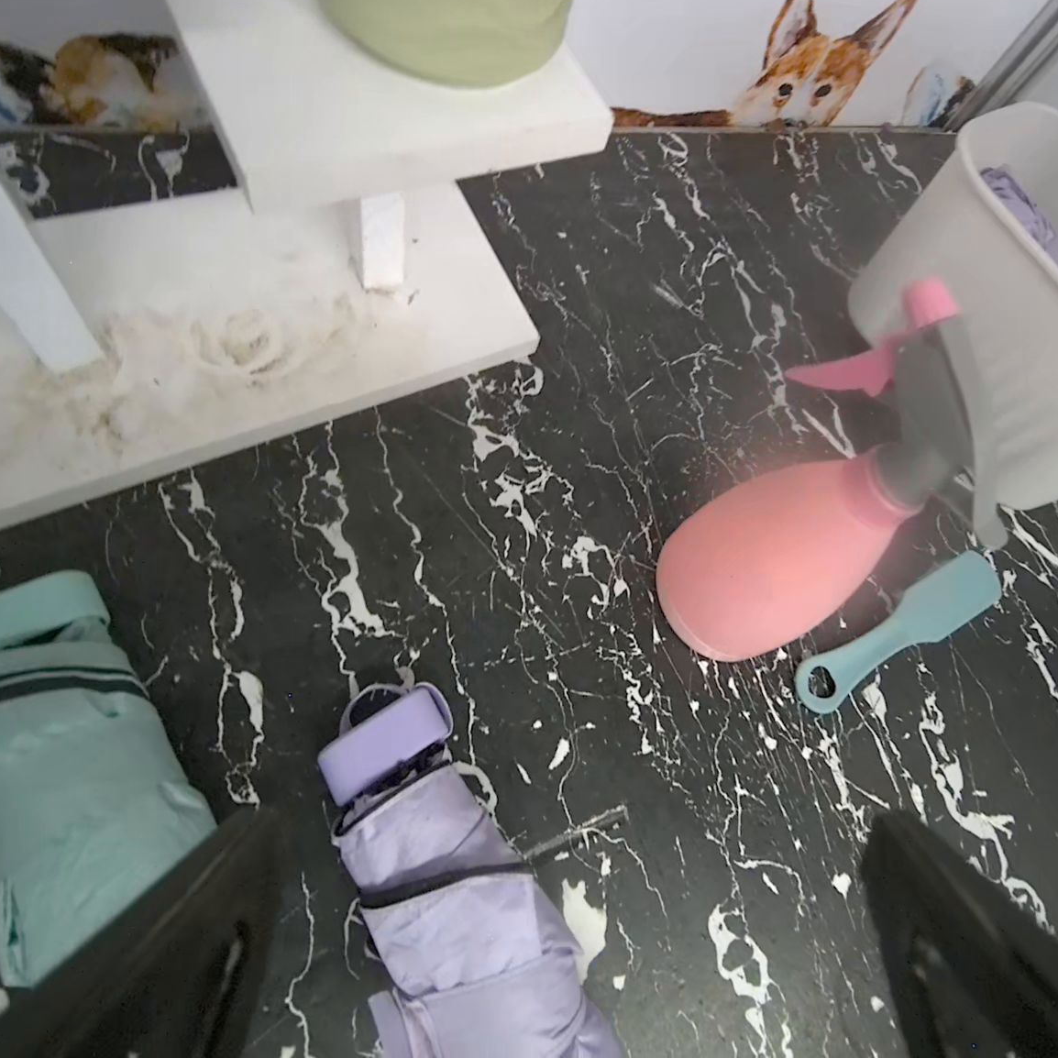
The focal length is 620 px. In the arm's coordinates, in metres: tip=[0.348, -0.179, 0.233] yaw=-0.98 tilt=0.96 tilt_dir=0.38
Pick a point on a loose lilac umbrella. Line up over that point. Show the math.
Loose lilac umbrella: pixel (460, 909)
Spot straight below the gripper: (454, 829)
Gap right in the image ~ 0.004 m
Gap up in the image ~ -0.025 m
Image right, in the arm's axes = (cos(yaw), sin(yaw)) = (cos(-0.98), sin(-0.98)) = (0.557, -0.830)
Image up, in the arm's axes = (-sin(yaw), cos(yaw)) = (0.830, 0.557)
Move = gap right * image right + gap up * image up = 0.004 * (0.557, -0.830) + (-0.025) * (0.830, 0.557) = (-0.019, -0.017) m
Target = tip + move = (0.348, -0.179) + (-0.019, -0.017) = (0.329, -0.196) m
Distance to move = sqrt((-0.019)**2 + (-0.017)**2) = 0.025 m
Lined up already (within 0.02 m)? 0.025 >= 0.02, so no
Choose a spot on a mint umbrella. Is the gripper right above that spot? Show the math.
Mint umbrella: pixel (38, 747)
Spot straight below the gripper: (454, 829)
Gap right in the image ~ -0.147 m
Gap up in the image ~ 0.025 m
Image right, in the arm's axes = (cos(yaw), sin(yaw)) = (cos(-0.98), sin(-0.98)) = (0.557, -0.830)
Image up, in the arm's axes = (-sin(yaw), cos(yaw)) = (0.830, 0.557)
Move = gap right * image right + gap up * image up = -0.147 * (0.557, -0.830) + 0.025 * (0.830, 0.557) = (-0.061, 0.136) m
Target = tip + move = (0.348, -0.179) + (-0.061, 0.136) = (0.287, -0.043) m
Distance to move = sqrt((-0.061)**2 + 0.136**2) = 0.149 m
Lined up (within 0.02 m)? 0.149 >= 0.02, so no
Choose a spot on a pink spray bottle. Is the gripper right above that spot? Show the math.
Pink spray bottle: pixel (773, 548)
Spot straight below the gripper: (454, 829)
Gap right in the image ~ 0.126 m
Gap up in the image ~ 0.104 m
Image right, in the arm's axes = (cos(yaw), sin(yaw)) = (cos(-0.98), sin(-0.98)) = (0.557, -0.830)
Image up, in the arm's axes = (-sin(yaw), cos(yaw)) = (0.830, 0.557)
Move = gap right * image right + gap up * image up = 0.126 * (0.557, -0.830) + 0.104 * (0.830, 0.557) = (0.157, -0.047) m
Target = tip + move = (0.348, -0.179) + (0.157, -0.047) = (0.505, -0.226) m
Distance to move = sqrt(0.157**2 + (-0.047)**2) = 0.164 m
Lined up (within 0.02 m)? 0.164 >= 0.02, so no
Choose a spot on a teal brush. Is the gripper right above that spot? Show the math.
Teal brush: pixel (907, 625)
Spot straight below the gripper: (454, 829)
Gap right in the image ~ 0.272 m
Gap up in the image ~ 0.103 m
Image right, in the arm's axes = (cos(yaw), sin(yaw)) = (cos(-0.98), sin(-0.98)) = (0.557, -0.830)
Image up, in the arm's axes = (-sin(yaw), cos(yaw)) = (0.830, 0.557)
Move = gap right * image right + gap up * image up = 0.272 * (0.557, -0.830) + 0.103 * (0.830, 0.557) = (0.237, -0.168) m
Target = tip + move = (0.348, -0.179) + (0.237, -0.168) = (0.585, -0.347) m
Distance to move = sqrt(0.237**2 + (-0.168)**2) = 0.291 m
Lined up (within 0.02 m)? 0.291 >= 0.02, so no
